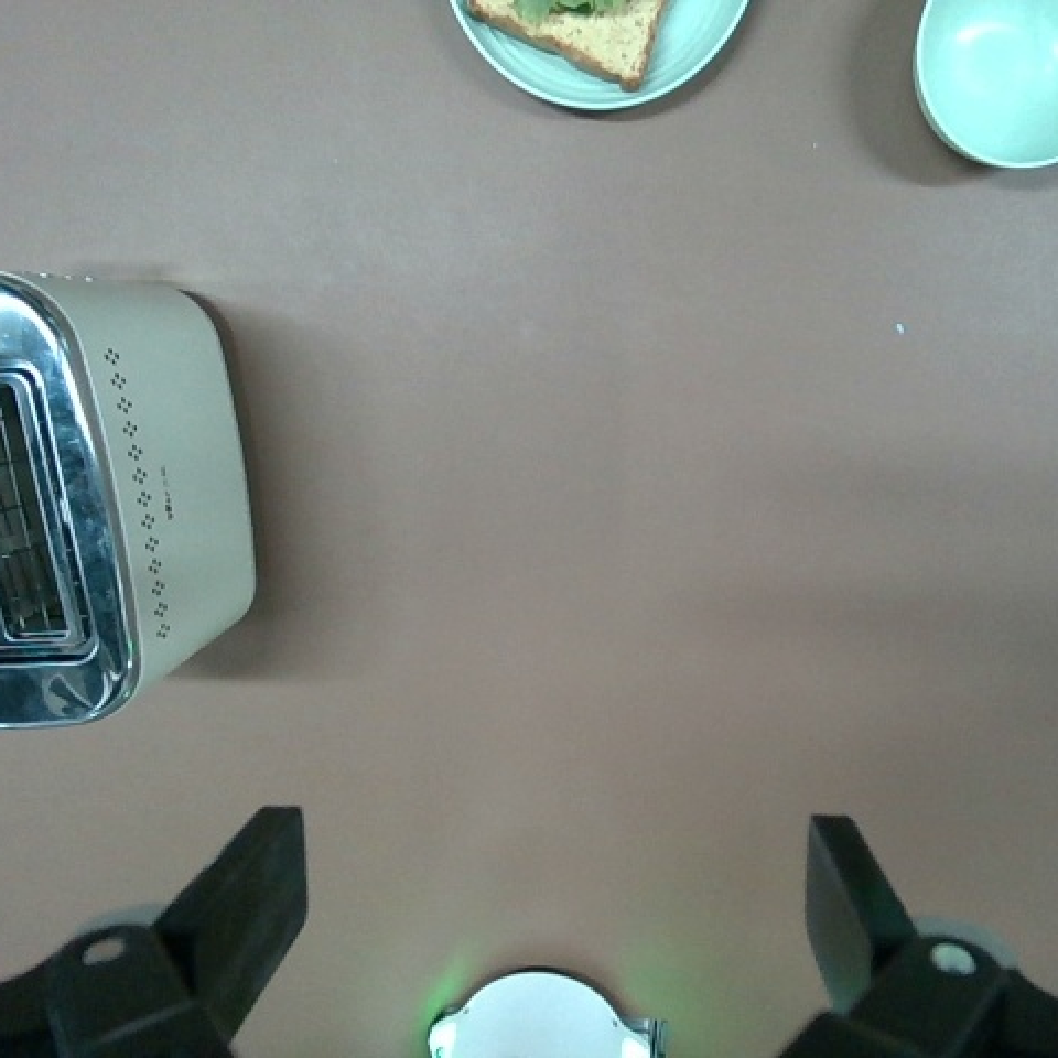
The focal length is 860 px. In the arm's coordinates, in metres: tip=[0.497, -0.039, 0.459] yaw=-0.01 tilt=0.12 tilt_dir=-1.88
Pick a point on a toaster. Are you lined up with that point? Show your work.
Toaster: at (67, 397)
Going straight down, the gripper lands at: (619, 495)
Offset right in the picture ≈ -0.279 m
Offset up in the picture ≈ 0.081 m
Picture right, in the arm's axes = (cos(yaw), sin(yaw)) = (cos(-0.01), sin(-0.01)) = (1.000, -0.010)
Picture up, in the arm's axes = (-sin(yaw), cos(yaw)) = (0.010, 1.000)
Move = offset right × picture right + offset up × picture up = -0.279 × (1.000, -0.010) + 0.081 × (0.010, 1.000) = (-0.278, 0.084) m
Goal = tip + move = (0.497, -0.039) + (-0.278, 0.084) = (0.219, 0.045) m
Distance to move = √((-0.278)² + 0.084²) = 0.290 m
Lined up (within 0.02 m)? 0.290 ≥ 0.02, so no
